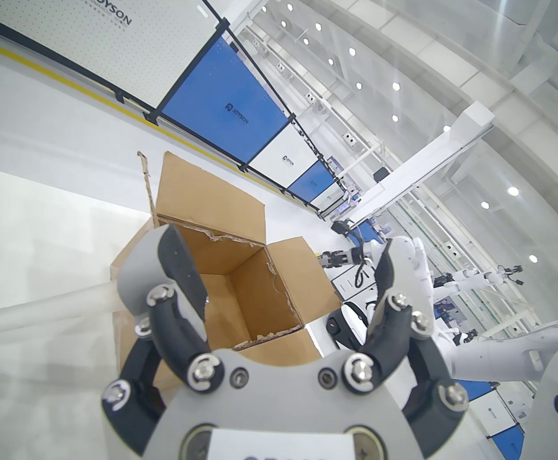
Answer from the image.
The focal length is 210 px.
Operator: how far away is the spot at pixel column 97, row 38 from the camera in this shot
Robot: 1413 millimetres.
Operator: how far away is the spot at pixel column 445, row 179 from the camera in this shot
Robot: 5508 millimetres.
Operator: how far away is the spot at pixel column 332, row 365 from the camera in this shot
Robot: 62 millimetres.
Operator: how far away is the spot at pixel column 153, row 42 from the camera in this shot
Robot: 1595 millimetres.
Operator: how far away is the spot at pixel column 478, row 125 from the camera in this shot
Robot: 3780 millimetres.
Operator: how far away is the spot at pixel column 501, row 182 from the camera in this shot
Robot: 4253 millimetres.
